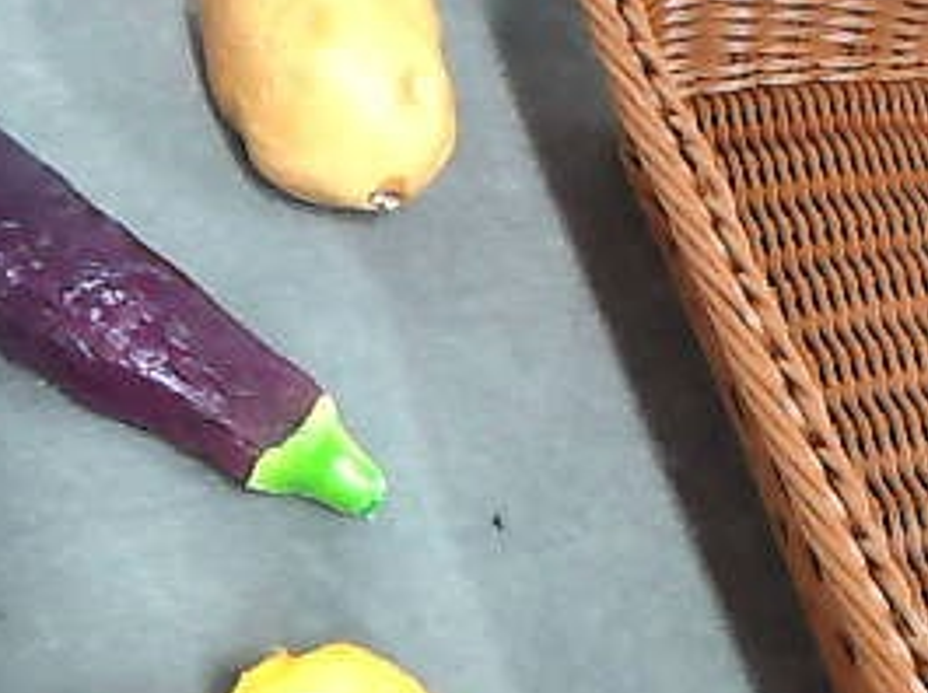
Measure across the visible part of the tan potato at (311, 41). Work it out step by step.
Physical size ≈ 5.9 cm
Opposite edges: (208, 60), (439, 18)
Apparent size = √((439 - 208)² + (60 - 18)²) = 235 px
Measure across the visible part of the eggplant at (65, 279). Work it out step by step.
Physical size ≈ 3.8 cm
Opposite edges: (9, 356), (111, 217)
Apparent size = √((111 - 9)² + (356 - 217)²) = 172 px
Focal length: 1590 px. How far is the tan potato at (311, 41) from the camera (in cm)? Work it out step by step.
Distance from the camera = focal length · physical size / apparent size = 1590 · 5.9 / 235 = 39.9 cm
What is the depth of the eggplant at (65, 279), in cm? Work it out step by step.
Distance from the camera = focal length · physical size / apparent size = 1590 · 3.8 / 172 = 35.1 cm
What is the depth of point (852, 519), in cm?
33.4
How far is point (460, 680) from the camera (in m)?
0.36
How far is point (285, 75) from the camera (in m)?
0.39
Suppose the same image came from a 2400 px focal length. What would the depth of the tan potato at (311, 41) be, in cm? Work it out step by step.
Distance from the camera = focal length · physical size / apparent size = 2400 · 5.9 / 235 = 60.3 cm
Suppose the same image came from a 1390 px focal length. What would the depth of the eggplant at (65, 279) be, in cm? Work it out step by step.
Distance from the camera = focal length · physical size / apparent size = 1390 · 3.8 / 172 = 30.7 cm
